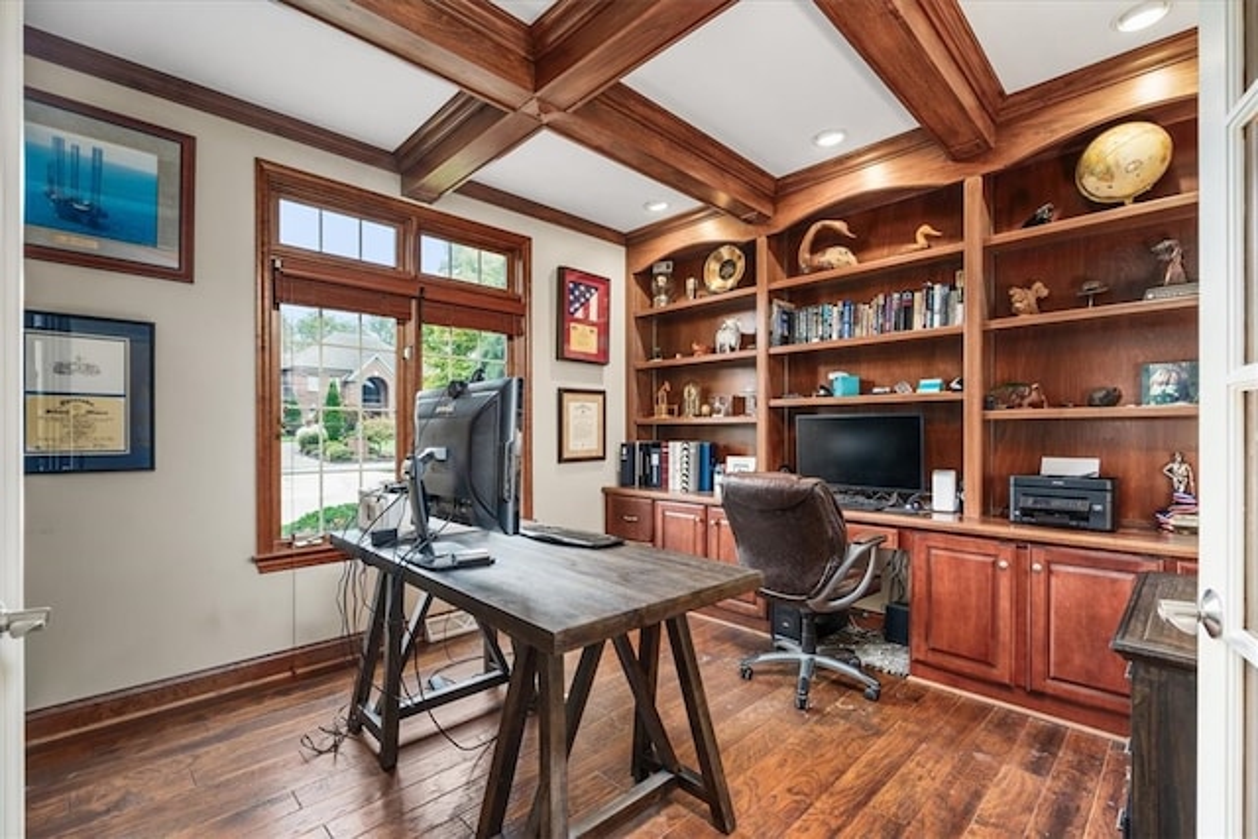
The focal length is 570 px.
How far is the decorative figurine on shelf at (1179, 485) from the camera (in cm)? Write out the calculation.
Endpoints: (1177, 451), (1176, 532)
Physical size ≈ 33.2 cm
Apparent size = √((1177 - 1176)² + (532 - 451)²) = 81 px
Distance = focal length × physical size / apparent size = 570 × 33.2 / 81 = 233.6 cm
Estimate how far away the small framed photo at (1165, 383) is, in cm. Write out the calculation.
Endpoints: (1139, 384), (1198, 384)
Physical size ≈ 24.5 cm
Apparent size = 1198 - 1139 = 59 px
Distance = focal length × physical size / apparent size = 570 × 24.5 / 59 = 236.7 cm
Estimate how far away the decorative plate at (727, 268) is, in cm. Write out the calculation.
Endpoints: (724, 244), (724, 292)
Physical size ≈ 33.3 cm
Apparent size = 292 - 244 = 48 px
Distance = focal length × physical size / apparent size = 570 × 33.3 / 48 = 395.4 cm
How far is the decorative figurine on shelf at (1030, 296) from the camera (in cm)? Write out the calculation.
Endpoints: (1007, 293), (1049, 293)
Physical size ≈ 20.0 cm
Apparent size = 1049 - 1007 = 42 px
Distance = focal length × physical size / apparent size = 570 × 20.0 / 42 = 271.4 cm
